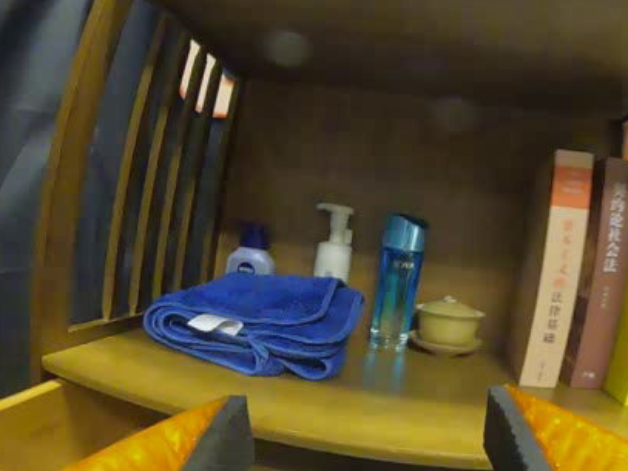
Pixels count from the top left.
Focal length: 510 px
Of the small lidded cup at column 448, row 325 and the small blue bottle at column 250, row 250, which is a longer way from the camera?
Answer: the small blue bottle
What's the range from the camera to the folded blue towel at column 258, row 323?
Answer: 46.6 centimetres
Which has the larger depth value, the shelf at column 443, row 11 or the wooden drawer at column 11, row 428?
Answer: the shelf
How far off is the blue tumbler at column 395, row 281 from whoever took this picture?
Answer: 62.5 centimetres
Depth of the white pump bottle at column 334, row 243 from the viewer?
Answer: 66.1 centimetres
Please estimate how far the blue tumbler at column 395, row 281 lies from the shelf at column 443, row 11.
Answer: 37.0 centimetres
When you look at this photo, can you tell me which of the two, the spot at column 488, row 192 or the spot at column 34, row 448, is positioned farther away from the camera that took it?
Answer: the spot at column 488, row 192
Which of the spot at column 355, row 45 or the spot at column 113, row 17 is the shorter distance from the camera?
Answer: the spot at column 113, row 17
